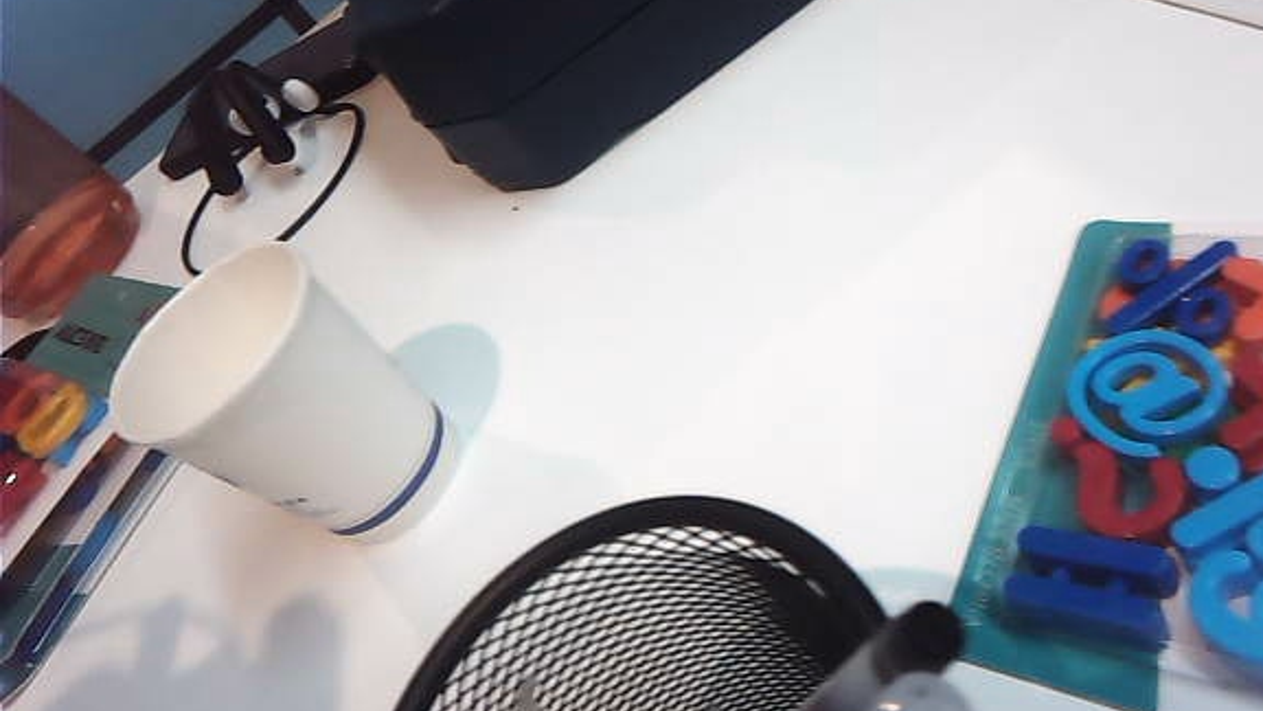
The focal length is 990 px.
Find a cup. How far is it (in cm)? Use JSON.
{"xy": [255, 380], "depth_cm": 27.2}
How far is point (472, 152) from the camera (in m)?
0.416
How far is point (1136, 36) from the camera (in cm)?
31.9
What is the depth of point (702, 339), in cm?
32.7
